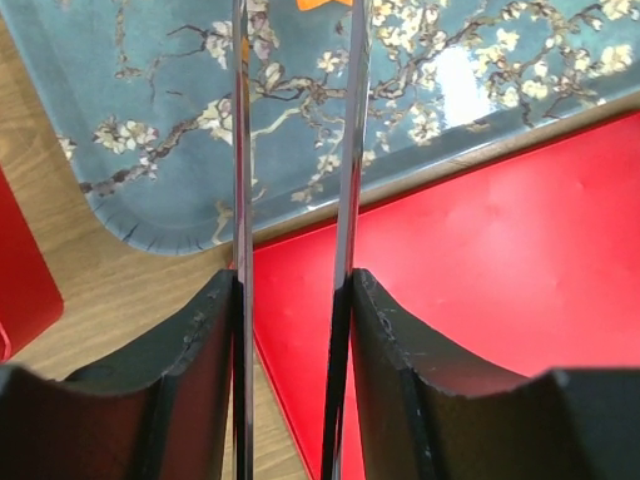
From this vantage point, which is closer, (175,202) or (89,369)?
(89,369)

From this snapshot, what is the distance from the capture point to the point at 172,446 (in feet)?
0.23

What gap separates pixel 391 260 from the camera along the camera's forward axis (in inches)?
10.82

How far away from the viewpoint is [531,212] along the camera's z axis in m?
0.27

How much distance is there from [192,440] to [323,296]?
7.71 inches

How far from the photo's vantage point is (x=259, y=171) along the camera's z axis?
257 millimetres

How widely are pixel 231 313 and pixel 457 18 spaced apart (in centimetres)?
19.7

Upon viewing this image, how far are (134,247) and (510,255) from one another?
0.669ft

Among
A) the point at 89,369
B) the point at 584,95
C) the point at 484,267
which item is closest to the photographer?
the point at 89,369

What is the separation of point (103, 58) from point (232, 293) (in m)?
0.18

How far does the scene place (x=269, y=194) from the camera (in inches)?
10.29

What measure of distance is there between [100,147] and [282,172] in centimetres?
9.7

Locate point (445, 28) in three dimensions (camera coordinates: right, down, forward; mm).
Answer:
(63, -106, 243)

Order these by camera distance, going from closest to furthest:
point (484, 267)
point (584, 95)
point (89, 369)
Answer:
point (89, 369) < point (584, 95) < point (484, 267)

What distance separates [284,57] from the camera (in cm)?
24.4

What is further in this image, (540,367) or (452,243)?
(540,367)

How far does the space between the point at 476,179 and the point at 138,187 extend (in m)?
0.18

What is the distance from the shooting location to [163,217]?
0.26 meters

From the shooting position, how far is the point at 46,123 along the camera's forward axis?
0.826 ft

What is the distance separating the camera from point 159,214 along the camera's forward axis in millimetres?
262

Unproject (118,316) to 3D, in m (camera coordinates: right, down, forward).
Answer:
(-0.116, 0.044, 0.278)

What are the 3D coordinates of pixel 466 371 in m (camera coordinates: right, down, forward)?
(0.022, 0.020, 0.075)

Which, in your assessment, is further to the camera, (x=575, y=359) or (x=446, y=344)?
(x=575, y=359)
